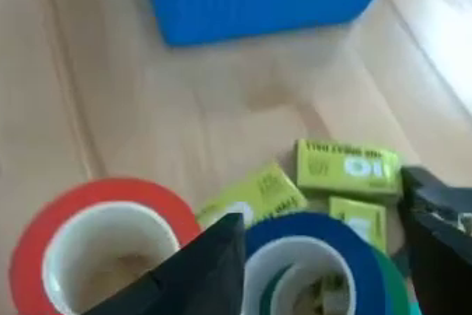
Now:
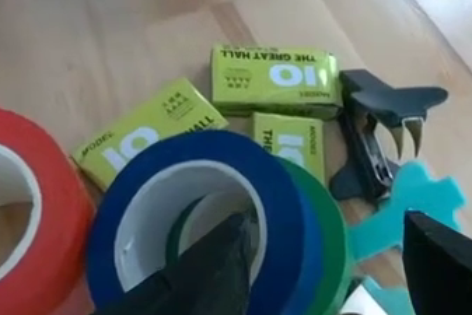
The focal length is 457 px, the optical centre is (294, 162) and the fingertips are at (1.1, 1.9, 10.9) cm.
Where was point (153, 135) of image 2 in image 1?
[248, 209]
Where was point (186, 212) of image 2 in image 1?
[276, 278]
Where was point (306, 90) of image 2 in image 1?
[373, 180]
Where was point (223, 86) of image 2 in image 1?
[306, 172]
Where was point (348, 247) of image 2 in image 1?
out of view
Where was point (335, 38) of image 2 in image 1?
[396, 137]
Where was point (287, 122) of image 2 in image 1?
[357, 207]
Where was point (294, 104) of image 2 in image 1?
[363, 192]
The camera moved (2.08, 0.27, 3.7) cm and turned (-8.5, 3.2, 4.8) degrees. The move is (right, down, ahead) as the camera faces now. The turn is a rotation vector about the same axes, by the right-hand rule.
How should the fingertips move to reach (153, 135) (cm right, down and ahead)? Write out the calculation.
Match in image 1: (248, 209)
Lens distortion: small
Without the rotation = (248, 209) rotated by (8.5, -3.2, -4.8) degrees = (224, 146)
Parallax in x = 224 - 153 = 71 px
Pixels from centre = 224 - 294 = -70 px
Depth = (focal length · move right - pixels from centre · move ahead) / parallax = (457 · 2.08 - (-70) · 3.7) / 71 = (950.56 - (-259)) / 71 = 1209.56 / 71 = 17.0 cm
Right of the camera = (x - centre x) · depth / focal length = (153 - 294) · 17.0 / 457 = -5.2 cm
Down from the camera = (y - centre y) · depth / focal length = (135 - 162) · 17.0 / 457 = -1.0 cm
From the fingertips = (right, down, depth) - fingertips = (-5.2, -1.0, 17.0) - (1.1, 1.9, 10.9) = (-6.3, -2.9, 6.1) cm
If I closed now, would that point be between the fingertips? no
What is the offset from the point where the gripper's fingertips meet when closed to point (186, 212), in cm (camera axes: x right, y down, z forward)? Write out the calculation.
Match in image 1: (276, 278)
Lens distortion: small
Without the rotation = (276, 278) rotated by (8.5, -3.2, -4.8) degrees = (258, 210)
Parallax in x = 258 - 186 = 72 px
Pixels from centre = 258 - 294 = -36 px
Depth = (focal length · move right - pixels from centre · move ahead) / parallax = (457 · 2.08 - (-36) · 3.7) / 72 = (950.56 - (-133.2)) / 72 = 1083.76 / 72 = 15.1 cm
Right of the camera = (x - centre x) · depth / focal length = (186 - 294) · 15.1 / 457 = -3.6 cm
Down from the camera = (y - centre y) · depth / focal length = (212 - 162) · 15.1 / 457 = 1.7 cm
From the fingertips = (right, down, depth) - fingertips = (-3.6, 1.7, 15.1) - (1.1, 1.9, 10.9) = (-4.7, -0.2, 4.2) cm
If I closed now, would that point be between the fingertips? no
